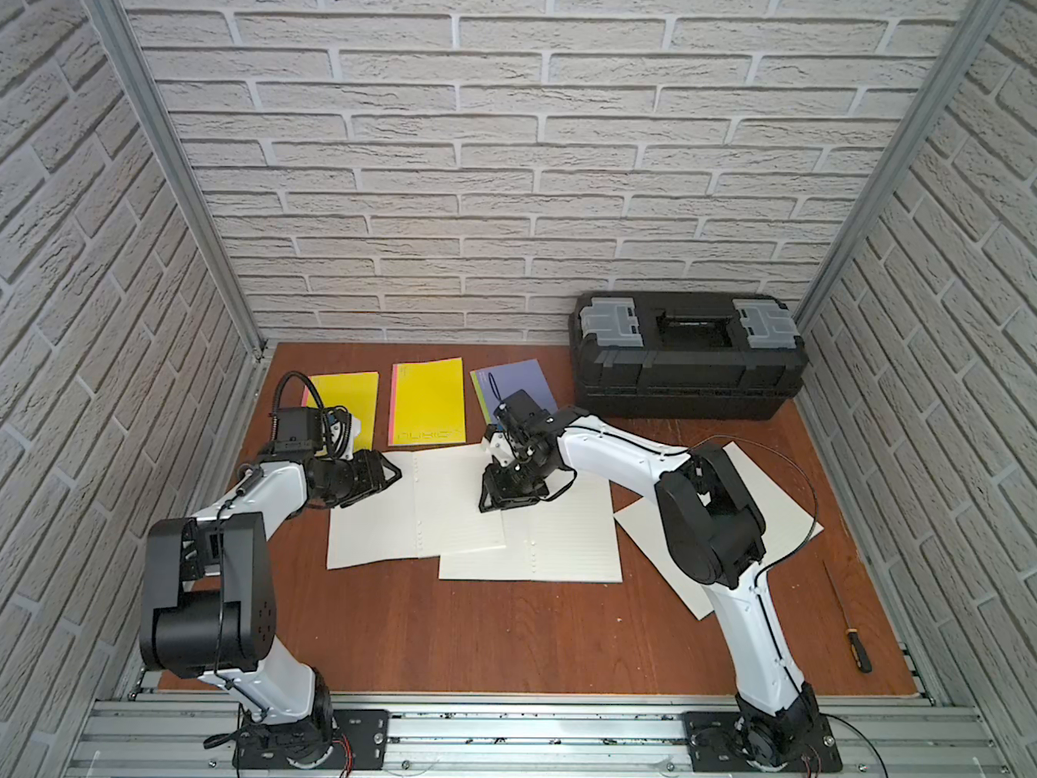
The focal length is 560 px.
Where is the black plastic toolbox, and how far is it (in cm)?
(636, 355), 98.7 cm
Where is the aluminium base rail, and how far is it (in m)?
(432, 740), 0.772 m
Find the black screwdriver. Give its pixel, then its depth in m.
(857, 647), 0.831 m
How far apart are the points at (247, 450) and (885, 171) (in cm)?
122.5
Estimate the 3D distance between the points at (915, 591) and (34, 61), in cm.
142.8
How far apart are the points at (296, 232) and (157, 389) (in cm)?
37.9
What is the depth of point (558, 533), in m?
0.95
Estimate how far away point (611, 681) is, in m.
0.81
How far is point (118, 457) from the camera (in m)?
0.82
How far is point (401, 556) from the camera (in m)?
0.93
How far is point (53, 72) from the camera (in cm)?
69.0
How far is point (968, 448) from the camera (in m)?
0.79
